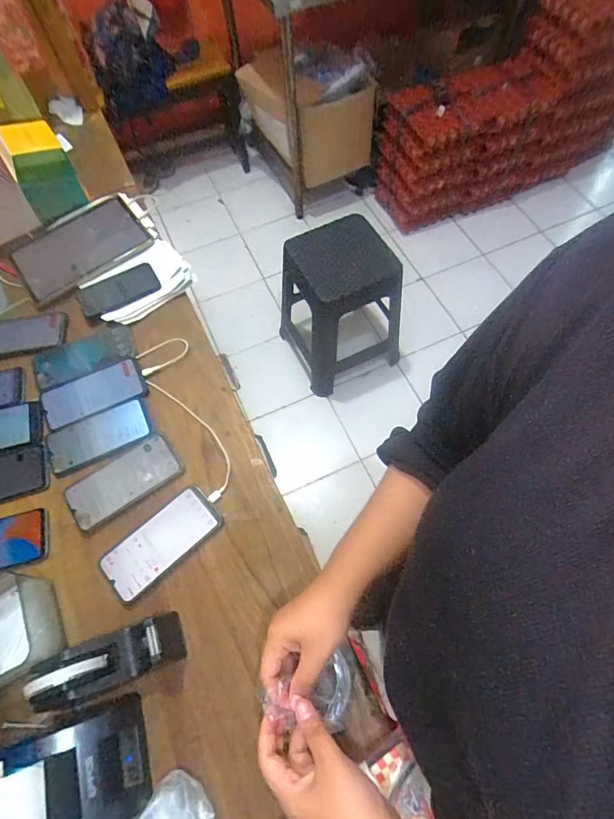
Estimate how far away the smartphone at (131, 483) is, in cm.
65.3
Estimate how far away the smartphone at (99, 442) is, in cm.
68.0
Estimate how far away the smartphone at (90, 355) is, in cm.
75.0
